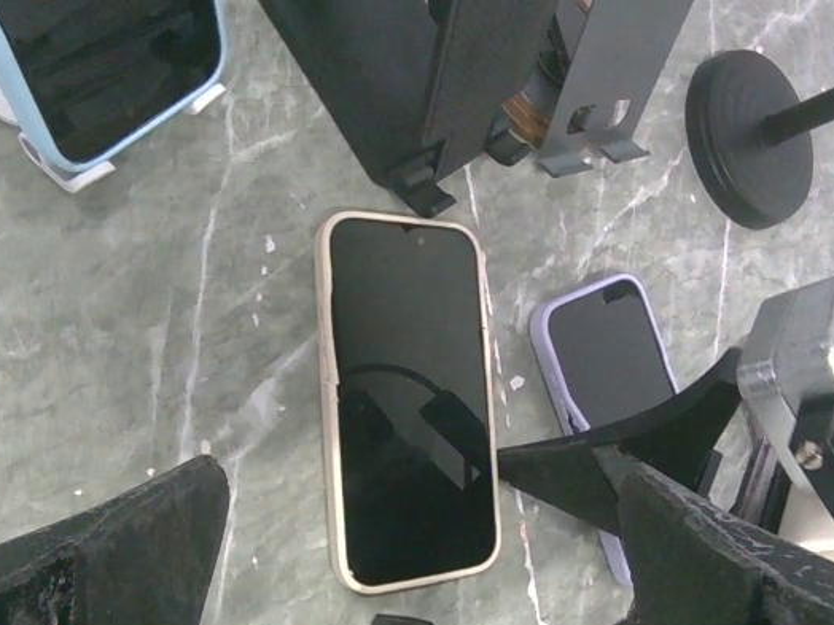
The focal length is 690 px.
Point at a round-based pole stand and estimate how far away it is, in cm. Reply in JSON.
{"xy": [752, 167], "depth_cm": 41.6}
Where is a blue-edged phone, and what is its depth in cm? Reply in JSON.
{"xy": [592, 326], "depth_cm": 33.9}
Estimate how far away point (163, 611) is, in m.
0.114
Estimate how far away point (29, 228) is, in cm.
22.5
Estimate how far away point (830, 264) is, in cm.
48.5
